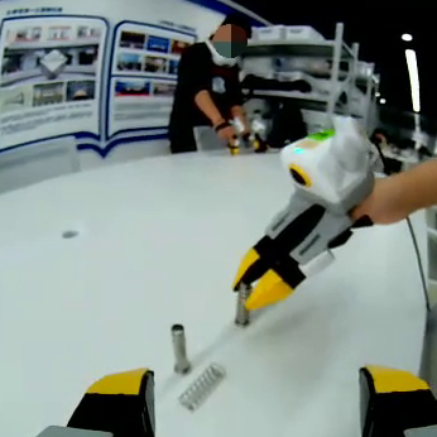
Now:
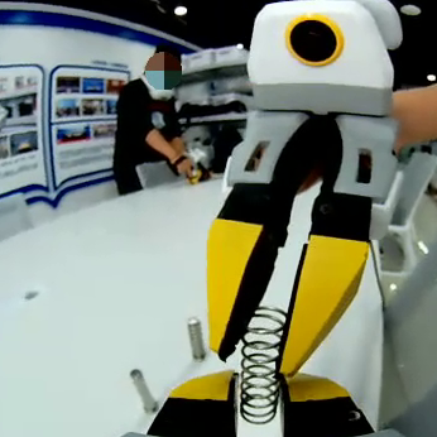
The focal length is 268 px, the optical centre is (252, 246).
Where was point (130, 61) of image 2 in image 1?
[198, 25]
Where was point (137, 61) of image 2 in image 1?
[204, 26]
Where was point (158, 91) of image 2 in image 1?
[222, 58]
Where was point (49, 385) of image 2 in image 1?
[75, 326]
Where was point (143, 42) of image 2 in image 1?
[212, 9]
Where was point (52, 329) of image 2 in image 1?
[88, 269]
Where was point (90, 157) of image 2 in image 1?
[147, 112]
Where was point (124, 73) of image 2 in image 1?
[191, 36]
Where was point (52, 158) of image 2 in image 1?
[107, 109]
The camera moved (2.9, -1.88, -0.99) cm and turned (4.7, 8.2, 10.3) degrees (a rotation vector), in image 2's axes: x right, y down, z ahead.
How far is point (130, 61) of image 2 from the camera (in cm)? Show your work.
In image 1: (198, 25)
Lens distortion: too large to triangulate
Estimated depth ≈ 214.3 cm
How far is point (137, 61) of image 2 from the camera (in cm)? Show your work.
In image 1: (204, 26)
Lens distortion: too large to triangulate
Estimated depth ≈ 221.9 cm
